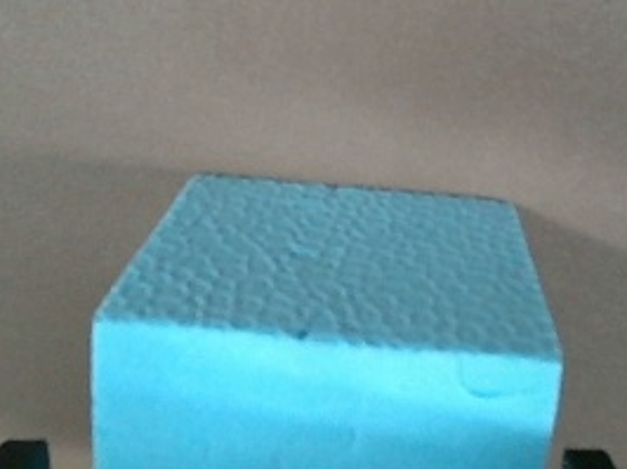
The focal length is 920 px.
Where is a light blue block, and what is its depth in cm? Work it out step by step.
Pixel: (326, 361)
Edge pixels: (95, 429), (542, 465)
Apparent size = √((542 - 95)² + (465 - 429)²) = 448 px
Actual size ≈ 5.8 cm
Depth = focal length × actual size / apparent size = 920 × 5.8 / 448 = 11.9 cm
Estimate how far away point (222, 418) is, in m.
0.117
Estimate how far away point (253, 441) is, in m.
0.118
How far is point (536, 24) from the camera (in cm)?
16.0
